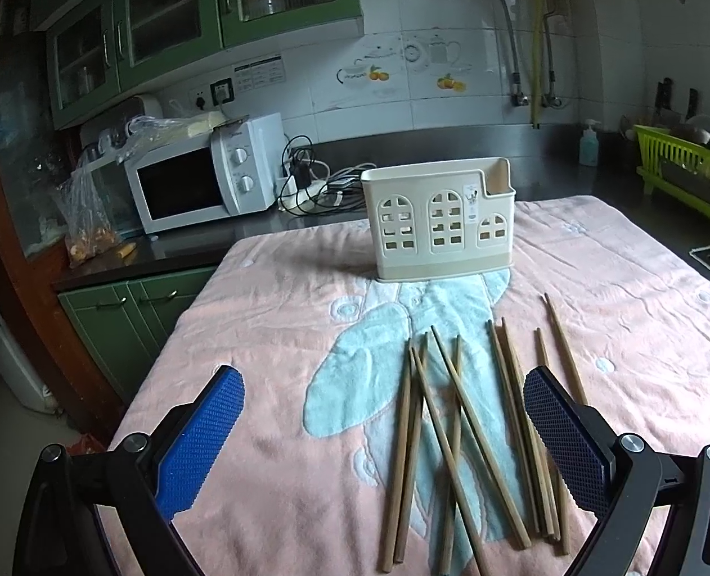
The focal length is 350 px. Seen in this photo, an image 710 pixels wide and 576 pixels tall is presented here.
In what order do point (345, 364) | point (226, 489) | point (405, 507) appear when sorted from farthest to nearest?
point (345, 364), point (226, 489), point (405, 507)

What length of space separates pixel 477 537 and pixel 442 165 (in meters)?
0.423

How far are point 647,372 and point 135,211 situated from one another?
1.323m

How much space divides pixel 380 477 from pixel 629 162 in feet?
3.734

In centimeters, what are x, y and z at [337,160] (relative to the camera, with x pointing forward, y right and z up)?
(113.3, -6.3, 43.3)

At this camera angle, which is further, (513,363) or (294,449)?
(513,363)

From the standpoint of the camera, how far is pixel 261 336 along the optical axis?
0.405 metres

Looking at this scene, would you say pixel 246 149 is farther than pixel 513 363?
Yes

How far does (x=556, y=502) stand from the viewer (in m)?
0.179

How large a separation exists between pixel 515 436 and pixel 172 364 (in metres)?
0.382

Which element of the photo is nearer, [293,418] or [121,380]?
[293,418]

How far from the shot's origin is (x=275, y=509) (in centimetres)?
21.9

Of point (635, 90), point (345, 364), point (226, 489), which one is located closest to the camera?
point (226, 489)

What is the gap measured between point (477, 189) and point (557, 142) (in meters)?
0.970

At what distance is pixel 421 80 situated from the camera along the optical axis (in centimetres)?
99.1

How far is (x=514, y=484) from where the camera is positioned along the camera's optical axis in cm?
20.4

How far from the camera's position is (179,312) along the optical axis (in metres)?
0.841

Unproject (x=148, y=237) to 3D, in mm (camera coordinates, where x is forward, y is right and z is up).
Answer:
(946, -653, 149)

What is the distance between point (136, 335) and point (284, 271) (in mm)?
684

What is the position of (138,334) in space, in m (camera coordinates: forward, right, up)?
(0.897, -0.660, -0.146)

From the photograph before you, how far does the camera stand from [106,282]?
0.818 meters

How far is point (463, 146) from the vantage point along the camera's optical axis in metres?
1.086

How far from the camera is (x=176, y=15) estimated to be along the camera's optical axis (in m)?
0.633
